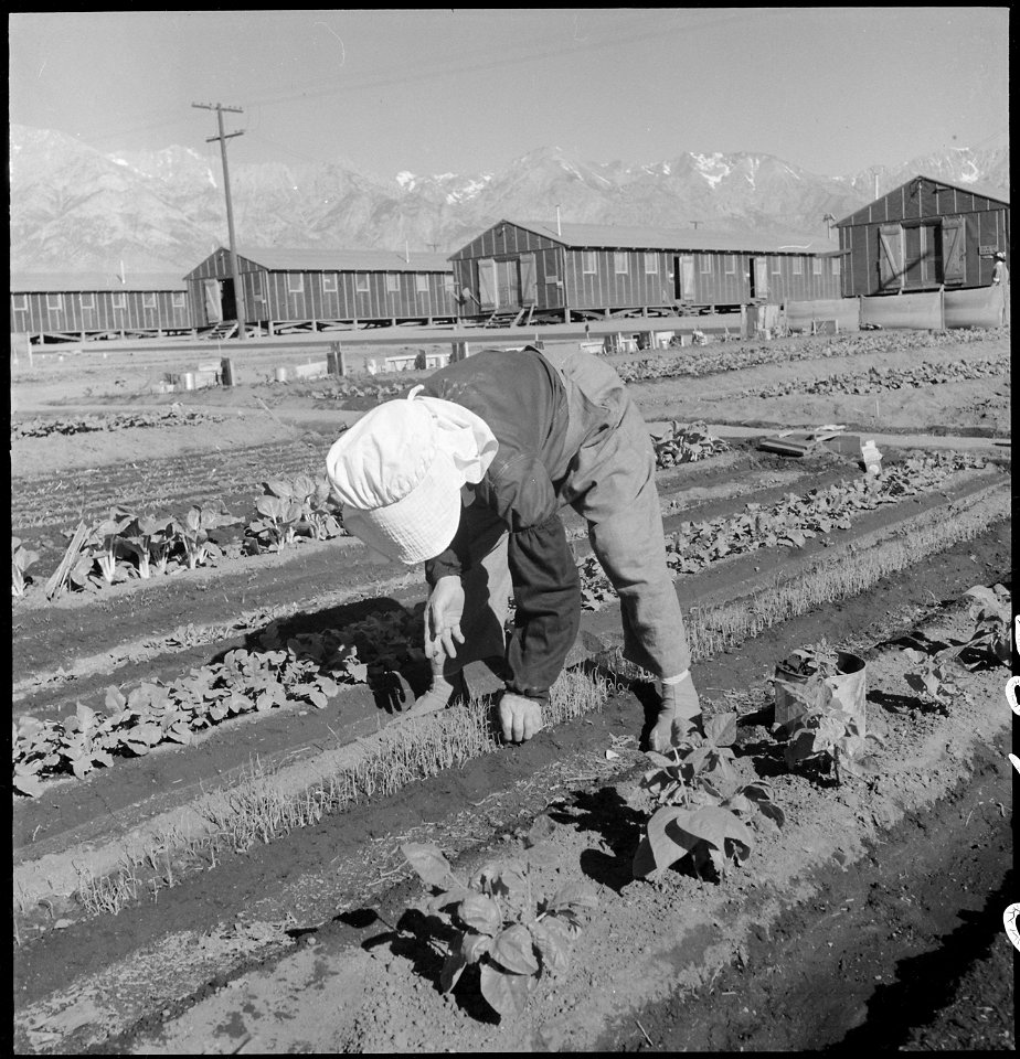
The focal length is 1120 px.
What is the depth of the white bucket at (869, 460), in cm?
996.1
